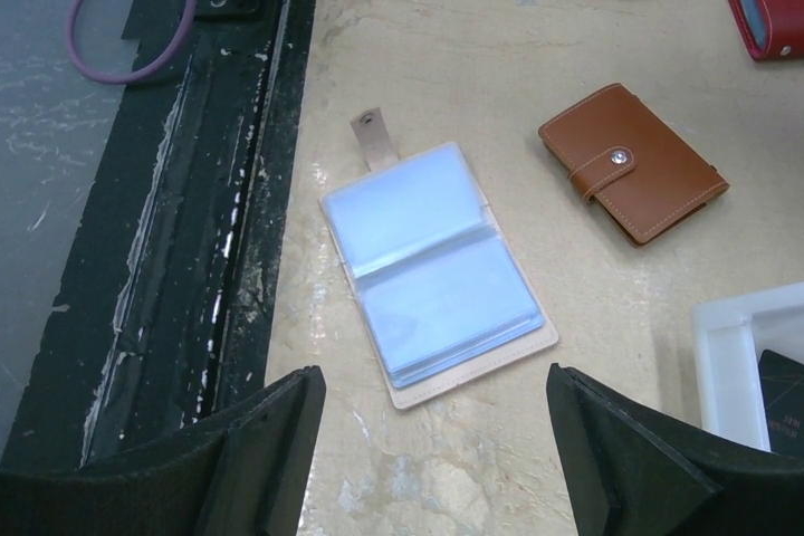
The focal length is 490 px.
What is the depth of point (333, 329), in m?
0.30
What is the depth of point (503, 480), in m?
0.26
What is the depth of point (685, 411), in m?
0.27
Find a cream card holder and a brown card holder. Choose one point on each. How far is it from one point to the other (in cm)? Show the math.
Cream card holder: at (455, 315), depth ≈ 29.1 cm
Brown card holder: at (635, 166), depth ≈ 30.5 cm
Gap across the image ≈ 14.7 cm
Depth gap = 30.5 − 29.1 = 1.4 cm
Total distance = √(gap across the image² + depth gap²) = √(14.7² + 1.4²) = 14.8 cm
